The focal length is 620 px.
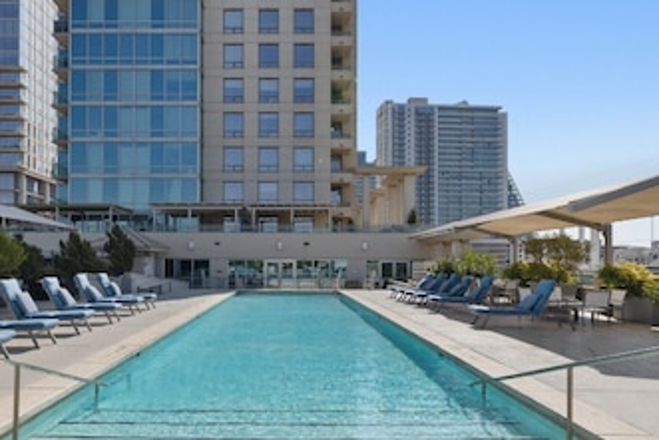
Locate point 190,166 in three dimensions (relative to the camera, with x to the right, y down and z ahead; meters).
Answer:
(-9.55, -3.59, 41.93)

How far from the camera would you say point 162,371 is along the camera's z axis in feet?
29.0

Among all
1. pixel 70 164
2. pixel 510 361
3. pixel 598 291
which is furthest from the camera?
pixel 70 164

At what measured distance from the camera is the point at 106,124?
41.6 m

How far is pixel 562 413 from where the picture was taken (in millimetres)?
5384

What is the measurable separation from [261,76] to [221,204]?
9.29 meters

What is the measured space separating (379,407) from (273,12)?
4095 centimetres

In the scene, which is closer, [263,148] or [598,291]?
[598,291]

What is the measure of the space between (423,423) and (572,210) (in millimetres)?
7660

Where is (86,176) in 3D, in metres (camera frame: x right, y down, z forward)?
(-16.58, -2.94, 41.40)

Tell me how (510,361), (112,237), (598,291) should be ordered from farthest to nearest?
(112,237) → (598,291) → (510,361)

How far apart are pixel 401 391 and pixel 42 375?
4243 millimetres

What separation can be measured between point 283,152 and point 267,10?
32.2 ft

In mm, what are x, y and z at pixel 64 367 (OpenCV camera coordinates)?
(-3281, 1823, 7336)

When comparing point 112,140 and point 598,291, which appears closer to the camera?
point 598,291

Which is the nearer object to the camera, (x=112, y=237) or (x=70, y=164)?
(x=112, y=237)

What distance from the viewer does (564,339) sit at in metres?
11.0

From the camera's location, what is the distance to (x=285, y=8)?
44.0 m

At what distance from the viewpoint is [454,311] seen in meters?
17.0

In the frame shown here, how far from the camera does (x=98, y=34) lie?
4197 cm

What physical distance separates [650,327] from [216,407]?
998 centimetres

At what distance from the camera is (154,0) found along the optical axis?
42.4 m

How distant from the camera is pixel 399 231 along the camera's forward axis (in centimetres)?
3918
